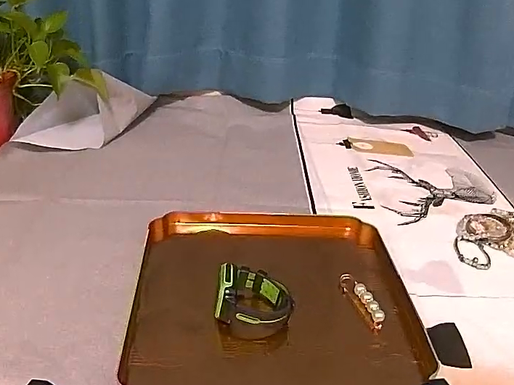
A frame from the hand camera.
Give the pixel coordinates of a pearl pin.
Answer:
(363,299)
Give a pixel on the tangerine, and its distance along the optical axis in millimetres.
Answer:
I don't see any tangerine in this image.
